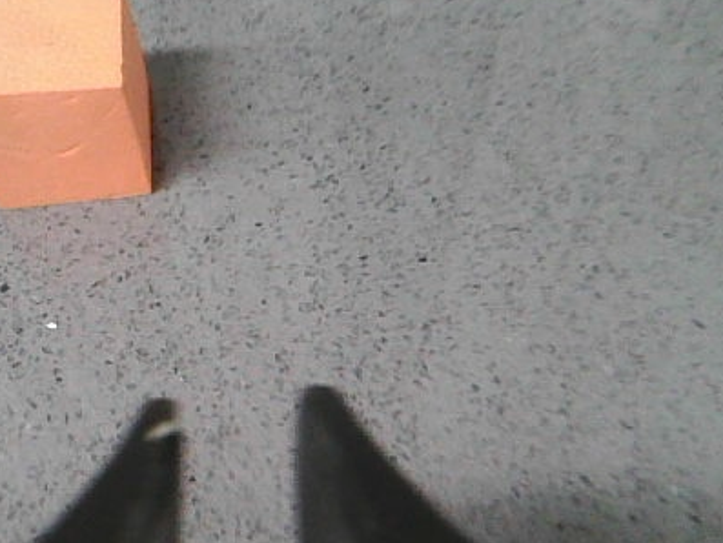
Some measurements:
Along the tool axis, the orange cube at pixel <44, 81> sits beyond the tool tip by 19.2 centimetres.
